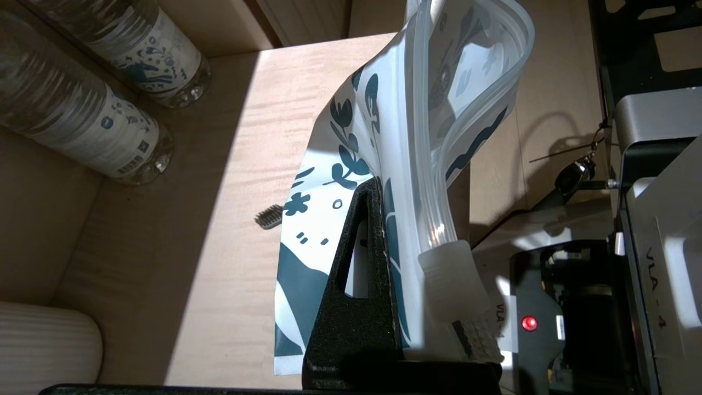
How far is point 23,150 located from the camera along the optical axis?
1.008ft

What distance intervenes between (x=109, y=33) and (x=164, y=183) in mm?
133

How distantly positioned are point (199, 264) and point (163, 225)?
62 mm

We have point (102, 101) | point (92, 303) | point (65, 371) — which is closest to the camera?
point (65, 371)

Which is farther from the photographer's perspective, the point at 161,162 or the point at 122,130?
the point at 161,162

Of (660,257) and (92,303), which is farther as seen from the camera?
(92,303)

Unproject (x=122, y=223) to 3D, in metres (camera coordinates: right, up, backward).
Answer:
(-0.222, -0.021, -0.342)

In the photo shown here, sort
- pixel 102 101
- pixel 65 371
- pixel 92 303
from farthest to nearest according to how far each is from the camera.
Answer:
1. pixel 92 303
2. pixel 102 101
3. pixel 65 371

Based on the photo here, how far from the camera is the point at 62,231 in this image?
1.102ft

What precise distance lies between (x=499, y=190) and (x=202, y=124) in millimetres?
886

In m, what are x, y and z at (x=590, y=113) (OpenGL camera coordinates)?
(0.706, 0.264, -1.052)

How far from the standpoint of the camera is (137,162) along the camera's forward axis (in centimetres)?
32.3

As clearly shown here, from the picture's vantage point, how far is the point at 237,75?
375 mm

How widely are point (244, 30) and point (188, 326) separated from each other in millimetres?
282

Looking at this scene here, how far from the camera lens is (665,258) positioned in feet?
0.859

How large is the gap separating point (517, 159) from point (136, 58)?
1.004 m

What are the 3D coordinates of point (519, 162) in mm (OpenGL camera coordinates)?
(491, 118, -1049)

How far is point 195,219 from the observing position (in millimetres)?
317

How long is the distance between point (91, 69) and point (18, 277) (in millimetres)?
193

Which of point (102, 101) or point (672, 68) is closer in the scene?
point (102, 101)

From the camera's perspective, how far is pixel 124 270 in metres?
0.319

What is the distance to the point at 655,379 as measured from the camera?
278 millimetres

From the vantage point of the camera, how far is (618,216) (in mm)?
338
